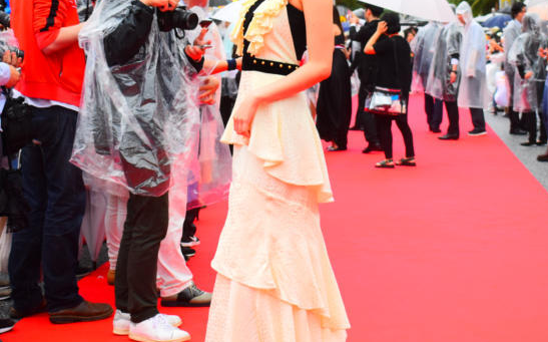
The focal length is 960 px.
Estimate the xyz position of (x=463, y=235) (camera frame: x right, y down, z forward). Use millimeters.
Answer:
(1448, 490, 7361)

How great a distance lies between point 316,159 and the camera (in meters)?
3.56

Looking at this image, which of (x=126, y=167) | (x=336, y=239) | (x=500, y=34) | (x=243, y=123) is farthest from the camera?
(x=500, y=34)

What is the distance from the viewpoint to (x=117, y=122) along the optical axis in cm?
452

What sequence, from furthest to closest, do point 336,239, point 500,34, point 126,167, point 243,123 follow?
point 500,34 → point 336,239 → point 126,167 → point 243,123

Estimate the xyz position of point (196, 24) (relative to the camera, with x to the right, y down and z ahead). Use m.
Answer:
(-0.35, -0.66, 4.33)

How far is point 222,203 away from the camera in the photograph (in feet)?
29.5

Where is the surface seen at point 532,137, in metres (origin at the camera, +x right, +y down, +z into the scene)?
(3.65, -0.47, 13.52)

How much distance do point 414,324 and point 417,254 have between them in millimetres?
1798

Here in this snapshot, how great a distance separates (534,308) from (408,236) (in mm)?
2203

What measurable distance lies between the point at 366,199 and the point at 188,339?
473 centimetres

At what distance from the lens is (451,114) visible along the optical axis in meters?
14.9

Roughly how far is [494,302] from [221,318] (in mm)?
2327

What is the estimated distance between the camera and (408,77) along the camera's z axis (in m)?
11.6

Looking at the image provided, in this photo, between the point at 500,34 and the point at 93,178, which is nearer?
the point at 93,178

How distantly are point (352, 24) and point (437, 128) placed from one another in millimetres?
5773

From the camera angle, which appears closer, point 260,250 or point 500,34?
point 260,250

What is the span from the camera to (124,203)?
565cm

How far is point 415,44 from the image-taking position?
52.9ft

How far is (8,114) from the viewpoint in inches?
183

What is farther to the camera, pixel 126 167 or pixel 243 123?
pixel 126 167

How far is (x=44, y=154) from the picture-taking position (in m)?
4.88

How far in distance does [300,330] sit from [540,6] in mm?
15174
